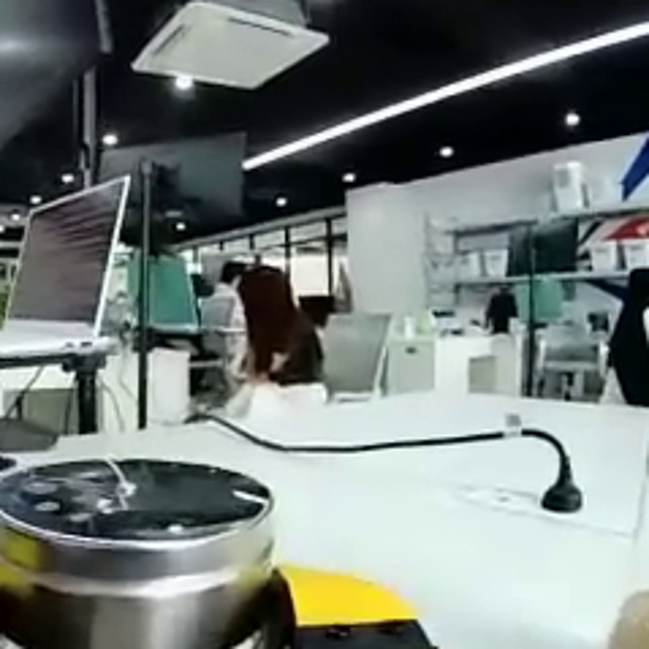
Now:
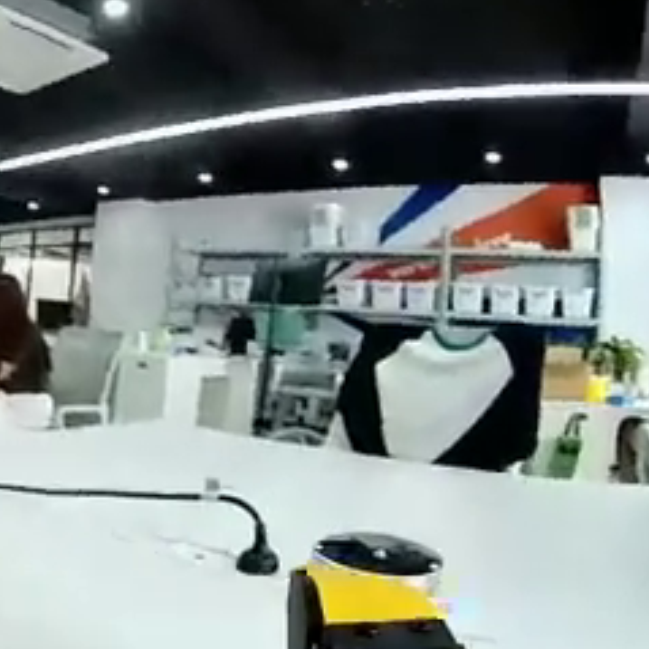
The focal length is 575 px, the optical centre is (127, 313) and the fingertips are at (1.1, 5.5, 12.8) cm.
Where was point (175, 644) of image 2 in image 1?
[492, 578]
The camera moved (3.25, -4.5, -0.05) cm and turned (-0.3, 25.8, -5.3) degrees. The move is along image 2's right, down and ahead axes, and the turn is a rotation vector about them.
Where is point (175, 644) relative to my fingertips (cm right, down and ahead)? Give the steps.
Match in image 1: (492, 578)
Lens distortion: too large to triangulate
Depth by eye ~ 31.8 cm
Right of the camera ~ 3.0 cm
Down from the camera ~ 20.9 cm
From the fingertips = (right, down, depth) - fingertips = (3.0, 20.9, 31.8) - (1.1, 5.5, 12.8) = (1.9, 15.4, 19.0) cm
Would the fingertips close on that exact spot? no
